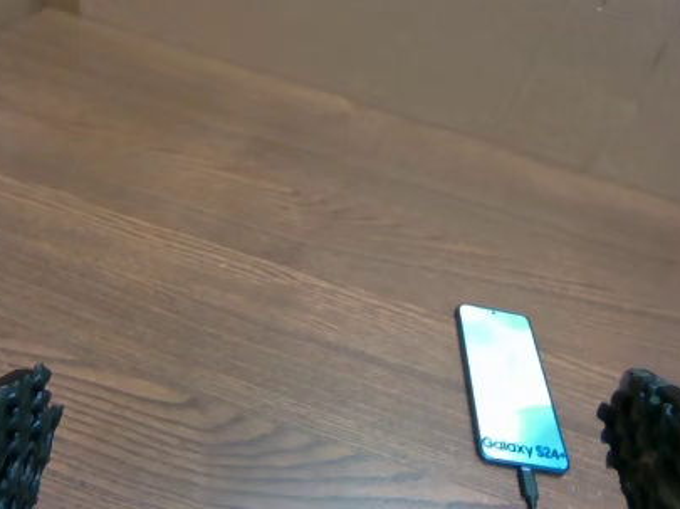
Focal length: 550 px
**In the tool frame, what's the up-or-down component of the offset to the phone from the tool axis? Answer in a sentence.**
In the gripper frame, the vertical correction needed to align with the phone is 28.6 centimetres down.

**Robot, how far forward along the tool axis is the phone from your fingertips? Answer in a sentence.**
Only counting the approach direction, the phone is forward of the fingertip plane by 26.3 centimetres.

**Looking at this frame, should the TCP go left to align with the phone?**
No.

